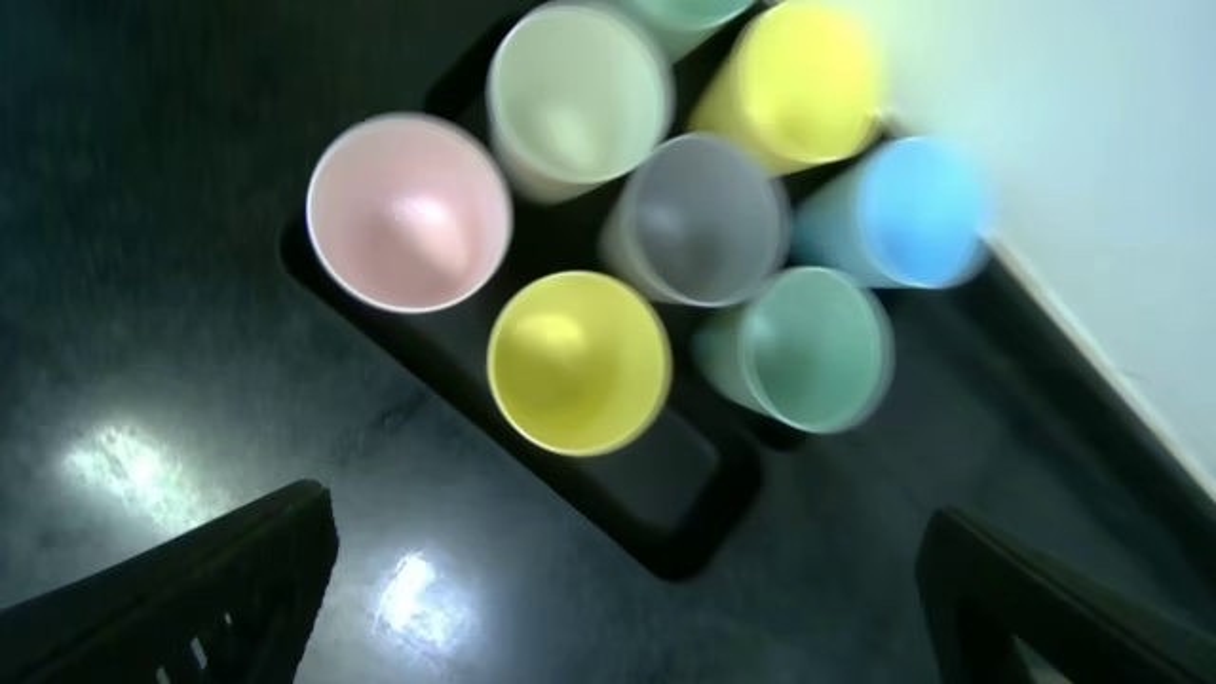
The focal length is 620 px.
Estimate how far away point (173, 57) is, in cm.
29.7
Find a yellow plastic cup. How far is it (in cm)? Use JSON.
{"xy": [580, 350], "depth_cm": 30.0}
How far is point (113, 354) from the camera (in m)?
0.285
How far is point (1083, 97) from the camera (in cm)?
28.8
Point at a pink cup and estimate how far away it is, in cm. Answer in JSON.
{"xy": [407, 190], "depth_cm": 27.2}
